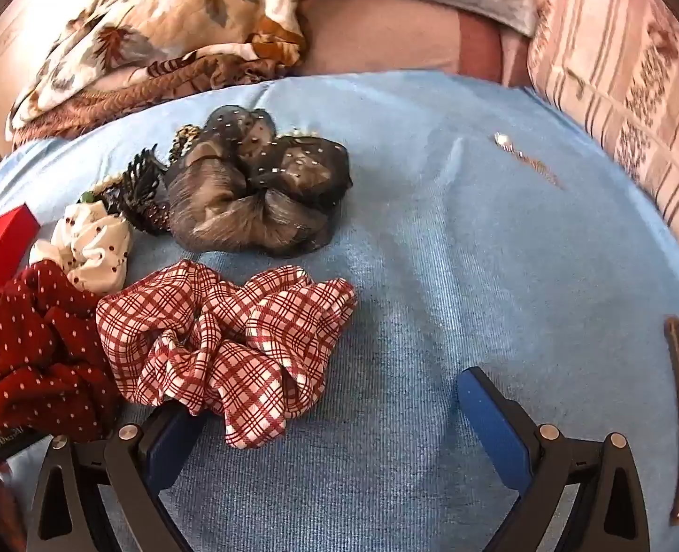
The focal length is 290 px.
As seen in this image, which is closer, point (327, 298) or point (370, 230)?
point (327, 298)

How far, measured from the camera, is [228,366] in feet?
0.276

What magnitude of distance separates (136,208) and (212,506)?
0.160m

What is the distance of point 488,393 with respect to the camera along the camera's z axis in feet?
0.267

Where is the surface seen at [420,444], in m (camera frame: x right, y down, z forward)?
(0.030, 0.062, 0.091)

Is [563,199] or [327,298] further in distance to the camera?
[563,199]

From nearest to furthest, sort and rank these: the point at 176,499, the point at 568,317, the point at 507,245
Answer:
the point at 176,499
the point at 568,317
the point at 507,245

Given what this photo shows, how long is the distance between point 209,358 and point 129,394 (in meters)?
0.043

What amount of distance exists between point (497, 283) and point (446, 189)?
85 mm

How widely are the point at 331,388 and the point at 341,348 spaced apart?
0.018 meters

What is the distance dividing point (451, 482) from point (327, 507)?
4.5 centimetres

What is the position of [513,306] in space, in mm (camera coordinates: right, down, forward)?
(90, 15, 129)

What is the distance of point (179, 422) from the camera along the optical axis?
7.3cm

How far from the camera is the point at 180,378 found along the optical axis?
76 mm

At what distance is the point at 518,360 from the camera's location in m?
0.109

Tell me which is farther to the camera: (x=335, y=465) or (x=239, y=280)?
(x=239, y=280)

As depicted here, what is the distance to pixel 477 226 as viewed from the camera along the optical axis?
16.8cm

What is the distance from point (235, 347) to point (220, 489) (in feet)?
0.188

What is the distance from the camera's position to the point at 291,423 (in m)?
0.099

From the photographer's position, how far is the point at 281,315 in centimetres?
9.7

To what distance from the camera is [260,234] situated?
12.7 cm

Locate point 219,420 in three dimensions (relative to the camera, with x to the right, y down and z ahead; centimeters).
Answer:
(-4.8, 5.7, 9.7)

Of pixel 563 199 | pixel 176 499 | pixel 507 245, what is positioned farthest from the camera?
pixel 563 199
